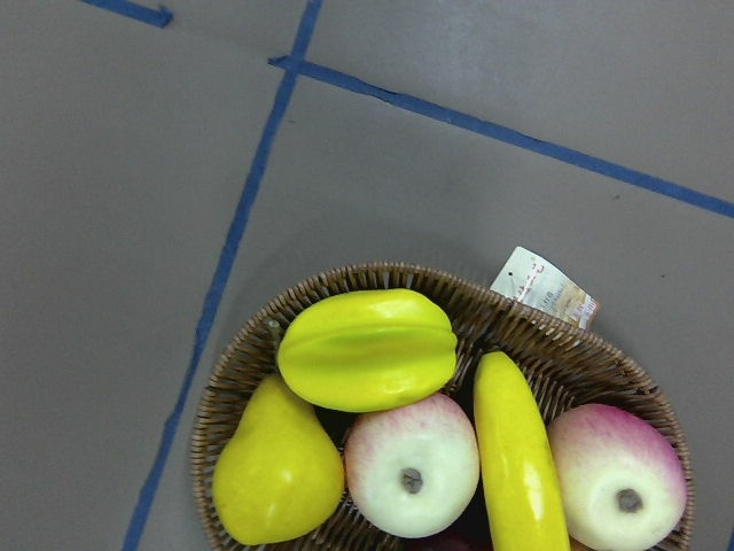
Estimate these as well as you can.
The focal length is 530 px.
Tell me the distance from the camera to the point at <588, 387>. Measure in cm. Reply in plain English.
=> Depth: 34.8cm.
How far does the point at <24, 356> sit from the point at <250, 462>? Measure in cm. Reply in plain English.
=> Around 18.5cm, point to point.
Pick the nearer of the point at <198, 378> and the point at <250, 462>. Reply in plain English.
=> That would be the point at <250, 462>.
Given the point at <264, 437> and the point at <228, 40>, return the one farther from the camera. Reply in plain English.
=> My answer is the point at <228, 40>.
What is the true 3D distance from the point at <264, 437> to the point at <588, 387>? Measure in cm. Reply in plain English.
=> roughly 21.0cm
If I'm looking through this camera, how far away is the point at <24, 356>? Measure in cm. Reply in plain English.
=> The camera is 34.9cm from the point at <24, 356>.
